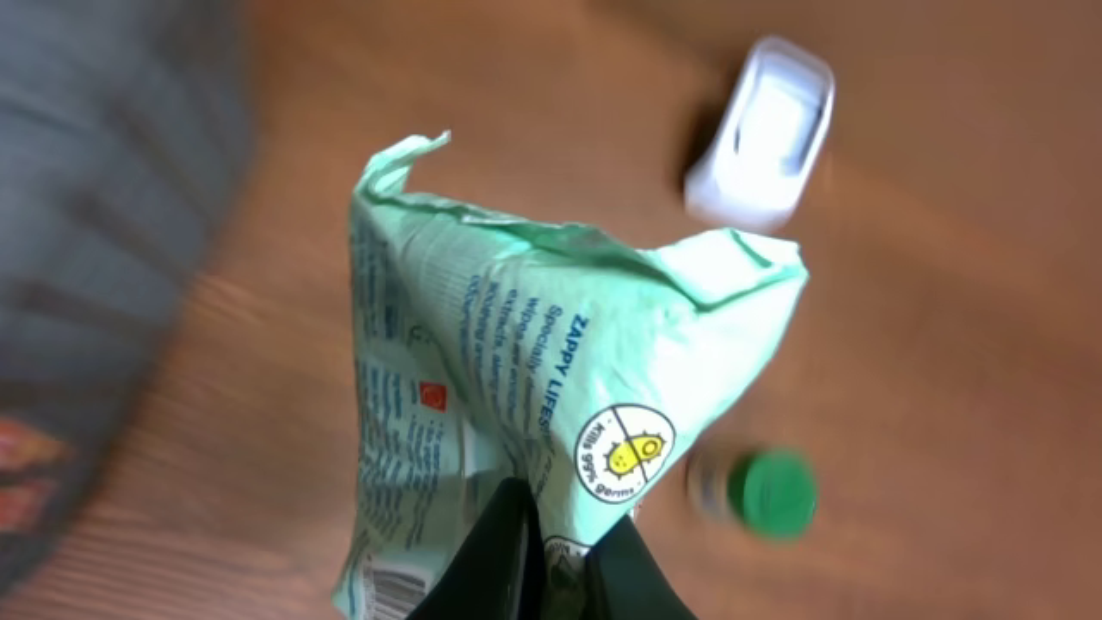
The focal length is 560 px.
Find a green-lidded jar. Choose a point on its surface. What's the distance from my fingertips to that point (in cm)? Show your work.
Where the fingertips would meet: pixel (547, 510), depth: about 9.5 cm
Green-lidded jar: pixel (751, 489), depth: about 40.7 cm
Ahead = object depth - fingertip depth = 40.7 - 9.5 = 31.2 cm
Right of the fingertips: about 14.6 cm
Down from the fingertips: about 9.6 cm
Straight-line distance = sqrt(ahead^2 + right^2 + down^2) = sqrt(31.2^2 + 14.6^2 + 9.6^2) = 35.8 cm
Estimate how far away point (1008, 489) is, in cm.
59.0
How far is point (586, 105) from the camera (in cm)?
51.3
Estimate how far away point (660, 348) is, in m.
0.086
